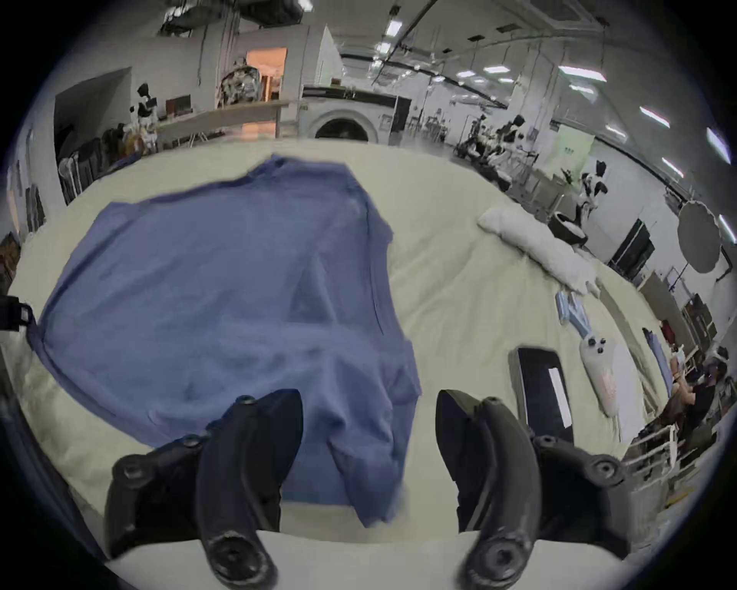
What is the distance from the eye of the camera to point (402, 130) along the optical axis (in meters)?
6.195

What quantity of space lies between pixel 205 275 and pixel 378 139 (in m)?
1.407

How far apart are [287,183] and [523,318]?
17.03 inches

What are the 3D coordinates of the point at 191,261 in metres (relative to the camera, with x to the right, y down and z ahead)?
(-0.218, -0.041, 0.211)

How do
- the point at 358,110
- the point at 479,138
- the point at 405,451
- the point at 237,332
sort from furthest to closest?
the point at 479,138
the point at 358,110
the point at 237,332
the point at 405,451

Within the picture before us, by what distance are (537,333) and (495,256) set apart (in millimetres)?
154

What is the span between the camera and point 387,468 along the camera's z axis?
119mm

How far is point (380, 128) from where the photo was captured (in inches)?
44.19

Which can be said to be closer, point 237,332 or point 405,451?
point 405,451

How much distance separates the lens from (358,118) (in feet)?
3.502

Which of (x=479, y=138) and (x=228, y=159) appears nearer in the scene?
(x=228, y=159)

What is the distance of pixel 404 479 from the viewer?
0.399 ft

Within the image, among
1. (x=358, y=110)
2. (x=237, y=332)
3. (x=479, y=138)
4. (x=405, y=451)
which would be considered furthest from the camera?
(x=479, y=138)

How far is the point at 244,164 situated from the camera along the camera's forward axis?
1.436ft

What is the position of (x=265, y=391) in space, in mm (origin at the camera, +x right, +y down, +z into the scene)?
(-69, 64, 126)

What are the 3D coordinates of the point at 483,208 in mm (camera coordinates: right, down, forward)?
(289, -217, 475)

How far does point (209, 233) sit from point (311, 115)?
128.6 centimetres

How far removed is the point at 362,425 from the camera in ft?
0.452

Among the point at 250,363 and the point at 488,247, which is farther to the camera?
the point at 488,247

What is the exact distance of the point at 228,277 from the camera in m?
0.207

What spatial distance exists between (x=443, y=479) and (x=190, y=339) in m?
0.242

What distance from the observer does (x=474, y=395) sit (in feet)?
0.562

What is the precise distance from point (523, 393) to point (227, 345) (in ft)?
0.904
